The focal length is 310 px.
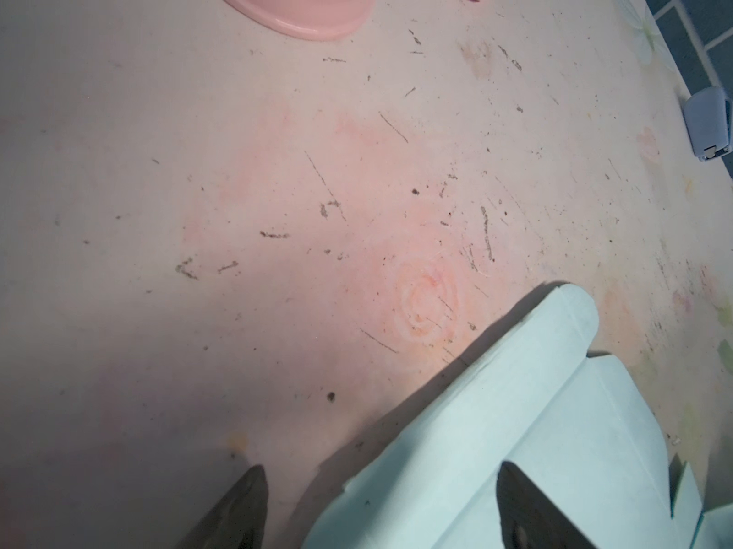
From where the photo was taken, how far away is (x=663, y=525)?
6.18 inches

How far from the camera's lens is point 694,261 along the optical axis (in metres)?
0.259

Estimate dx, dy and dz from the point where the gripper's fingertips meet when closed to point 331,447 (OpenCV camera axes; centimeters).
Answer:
(-1.6, 0.1, 1.9)

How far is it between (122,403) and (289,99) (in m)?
0.119

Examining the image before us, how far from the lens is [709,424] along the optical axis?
21.4cm

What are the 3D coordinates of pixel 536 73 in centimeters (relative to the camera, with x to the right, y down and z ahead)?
(11.9, -12.9, 21.9)

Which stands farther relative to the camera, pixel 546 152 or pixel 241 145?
pixel 546 152

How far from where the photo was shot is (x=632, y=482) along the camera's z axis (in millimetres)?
155

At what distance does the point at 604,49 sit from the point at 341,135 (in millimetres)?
281

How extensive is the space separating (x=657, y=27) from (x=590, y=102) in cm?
20.4

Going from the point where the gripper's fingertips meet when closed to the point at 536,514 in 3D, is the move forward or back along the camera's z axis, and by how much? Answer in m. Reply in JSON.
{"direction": "back", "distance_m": 0.025}

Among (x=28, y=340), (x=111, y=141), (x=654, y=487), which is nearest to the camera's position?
(x=28, y=340)

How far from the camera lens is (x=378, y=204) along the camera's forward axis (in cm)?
14.1

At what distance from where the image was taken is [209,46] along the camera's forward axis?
128 mm

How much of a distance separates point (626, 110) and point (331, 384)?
12.87 inches

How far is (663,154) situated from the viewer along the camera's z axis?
0.912 ft

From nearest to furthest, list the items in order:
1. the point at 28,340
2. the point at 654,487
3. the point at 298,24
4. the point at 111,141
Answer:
the point at 28,340, the point at 111,141, the point at 298,24, the point at 654,487

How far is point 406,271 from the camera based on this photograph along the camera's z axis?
139 mm

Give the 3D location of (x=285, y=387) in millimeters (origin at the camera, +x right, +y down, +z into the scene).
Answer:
(-28, 38, 108)

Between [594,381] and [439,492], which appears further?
[594,381]

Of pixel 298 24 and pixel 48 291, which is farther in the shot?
pixel 298 24

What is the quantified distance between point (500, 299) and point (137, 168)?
16.0 centimetres

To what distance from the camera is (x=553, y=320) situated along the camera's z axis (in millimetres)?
162

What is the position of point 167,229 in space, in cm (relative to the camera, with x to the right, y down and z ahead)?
(-6.5, -1.3, 10.6)

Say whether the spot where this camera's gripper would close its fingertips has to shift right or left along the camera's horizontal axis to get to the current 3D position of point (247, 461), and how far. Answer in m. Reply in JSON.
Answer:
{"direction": "left", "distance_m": 0.042}

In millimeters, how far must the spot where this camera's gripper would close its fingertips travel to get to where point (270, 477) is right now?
37

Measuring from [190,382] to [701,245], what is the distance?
1.339 ft
